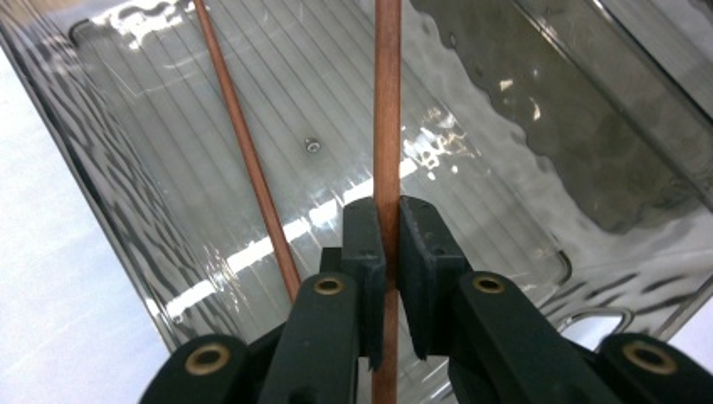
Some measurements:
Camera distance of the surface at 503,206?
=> 0.188 metres
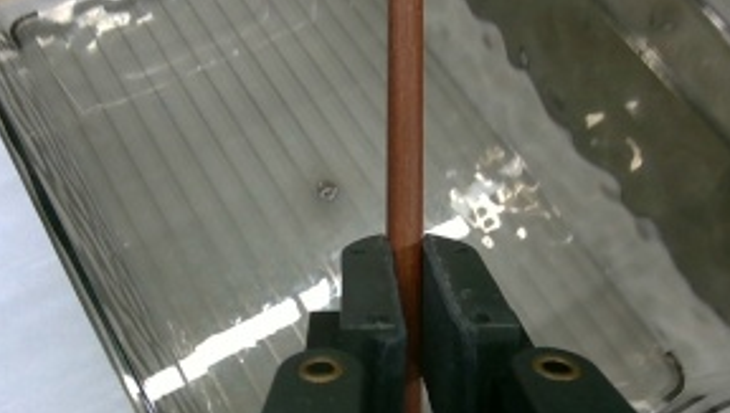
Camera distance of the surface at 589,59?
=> 0.172 metres
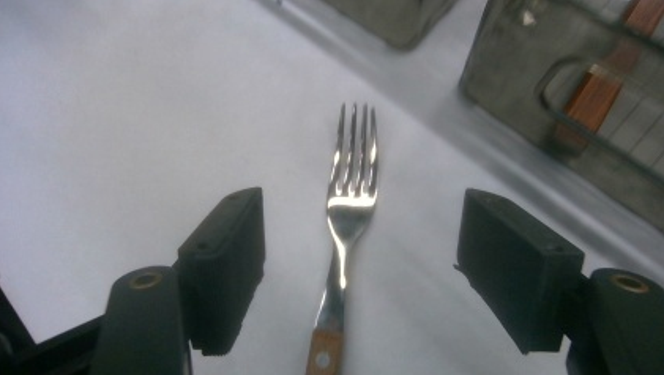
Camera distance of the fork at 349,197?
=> 0.171 metres
